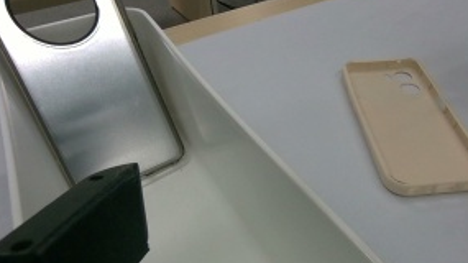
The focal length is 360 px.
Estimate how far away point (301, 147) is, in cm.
28.8
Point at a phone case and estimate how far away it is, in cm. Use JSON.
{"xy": [431, 161], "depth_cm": 27.3}
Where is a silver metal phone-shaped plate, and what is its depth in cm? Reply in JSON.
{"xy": [86, 79], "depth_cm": 24.3}
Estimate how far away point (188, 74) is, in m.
0.20
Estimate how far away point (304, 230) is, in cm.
15.0
